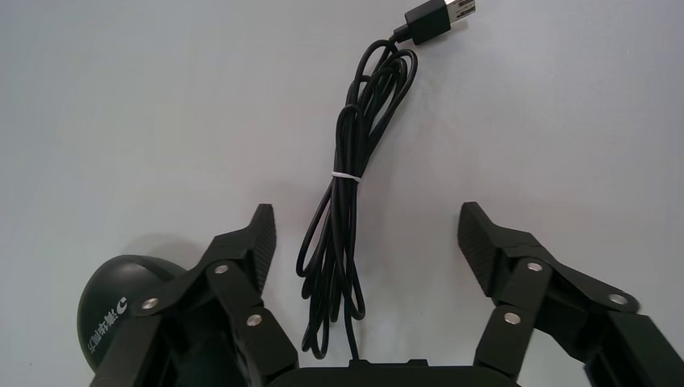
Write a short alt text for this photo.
Black gripper jaws over a white surface with a bundled black USB cable and a rounded black object.
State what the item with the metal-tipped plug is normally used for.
It is normally used to connect an electronic device to a computer or other USB port for data or power.
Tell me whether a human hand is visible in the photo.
No, none is visible.
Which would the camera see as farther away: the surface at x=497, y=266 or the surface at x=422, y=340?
the surface at x=422, y=340
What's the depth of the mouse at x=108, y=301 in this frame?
about 172 millimetres
